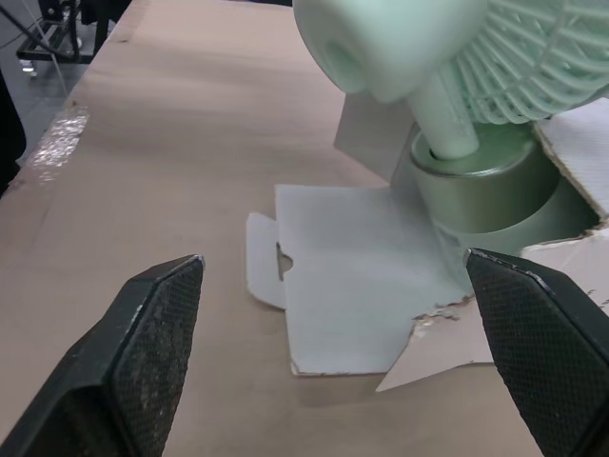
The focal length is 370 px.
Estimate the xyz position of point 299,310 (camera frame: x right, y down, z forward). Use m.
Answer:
(-0.002, 0.039, 0.192)

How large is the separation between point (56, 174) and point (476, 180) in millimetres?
254

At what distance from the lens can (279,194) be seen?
0.258 meters

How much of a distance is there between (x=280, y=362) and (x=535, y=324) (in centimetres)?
12.2

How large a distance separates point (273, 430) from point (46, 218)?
0.179 meters

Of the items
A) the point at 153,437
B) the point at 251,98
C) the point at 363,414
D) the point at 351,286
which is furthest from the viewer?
the point at 251,98

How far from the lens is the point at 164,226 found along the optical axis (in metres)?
0.223

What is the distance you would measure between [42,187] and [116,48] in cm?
25.2

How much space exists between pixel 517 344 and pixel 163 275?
74mm

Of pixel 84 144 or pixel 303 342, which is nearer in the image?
pixel 303 342

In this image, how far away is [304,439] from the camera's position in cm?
14.8

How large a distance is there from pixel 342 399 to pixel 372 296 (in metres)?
0.060

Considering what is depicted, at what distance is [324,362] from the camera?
0.173 metres

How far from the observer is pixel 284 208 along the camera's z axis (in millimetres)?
247

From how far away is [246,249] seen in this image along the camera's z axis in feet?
0.714

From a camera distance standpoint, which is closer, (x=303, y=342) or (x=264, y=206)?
(x=303, y=342)

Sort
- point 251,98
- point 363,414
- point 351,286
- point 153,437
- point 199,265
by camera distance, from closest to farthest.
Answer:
point 153,437 < point 199,265 < point 363,414 < point 351,286 < point 251,98

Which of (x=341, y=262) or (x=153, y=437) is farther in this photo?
(x=341, y=262)

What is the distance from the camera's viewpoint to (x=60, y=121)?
0.292 meters

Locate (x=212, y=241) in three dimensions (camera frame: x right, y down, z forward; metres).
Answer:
(-0.053, 0.004, 0.219)

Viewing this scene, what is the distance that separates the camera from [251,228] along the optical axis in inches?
9.07

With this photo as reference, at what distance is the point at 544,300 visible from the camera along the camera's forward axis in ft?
0.222

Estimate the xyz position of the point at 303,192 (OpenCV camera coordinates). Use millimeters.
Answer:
(0, -29, 262)
